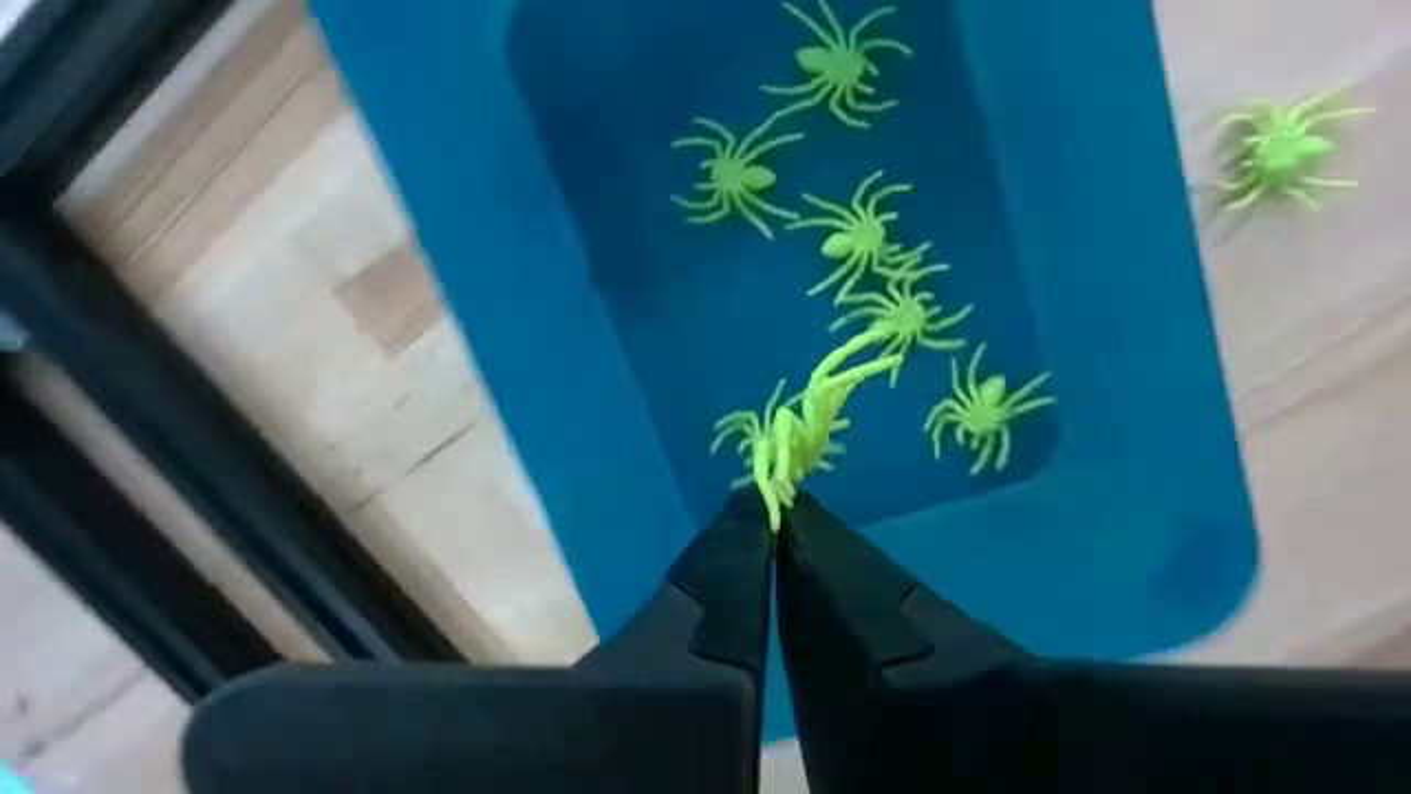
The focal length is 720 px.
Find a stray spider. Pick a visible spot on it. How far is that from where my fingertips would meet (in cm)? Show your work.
Where the fingertips would meet: at (776, 527), depth ≈ 11.0 cm
Stray spider: at (1277, 146), depth ≈ 16.7 cm
Ahead = object depth - fingertip depth = 16.7 - 11.0 = 5.7 cm
Right of the fingertips ≈ 12.5 cm
Down from the fingertips ≈ -8.0 cm
Straight-line distance = √(ahead² + right² + down²) = √(5.7² + 12.5² + (-8.0)²) = 15.9 cm
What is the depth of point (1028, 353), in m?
0.186
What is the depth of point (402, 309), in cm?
20.0
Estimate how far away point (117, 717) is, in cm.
23.9
